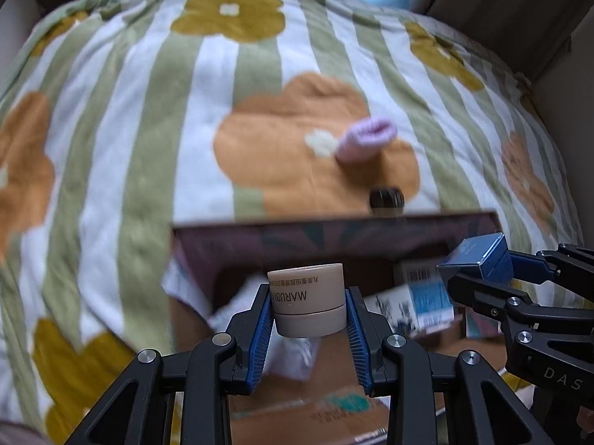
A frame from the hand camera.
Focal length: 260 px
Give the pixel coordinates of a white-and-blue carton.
(416, 306)
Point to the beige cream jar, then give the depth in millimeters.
(308, 300), 110 millimeters
